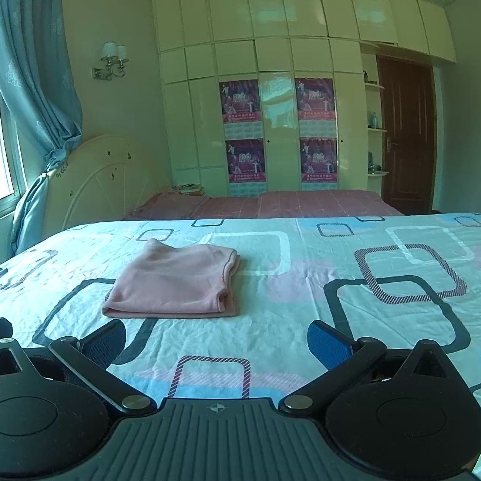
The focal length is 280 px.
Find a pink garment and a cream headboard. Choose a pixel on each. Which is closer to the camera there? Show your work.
Pink garment: pixel (185, 283), depth ≈ 55.0 cm
Cream headboard: pixel (109, 176), depth ≈ 171.0 cm
Depths: 55.0 < 171.0
Answer: pink garment
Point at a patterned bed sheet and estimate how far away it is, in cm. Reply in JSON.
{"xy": [401, 281], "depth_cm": 51.0}
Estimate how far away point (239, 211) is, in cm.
202.2
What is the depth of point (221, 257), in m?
0.648
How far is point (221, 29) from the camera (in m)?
2.109
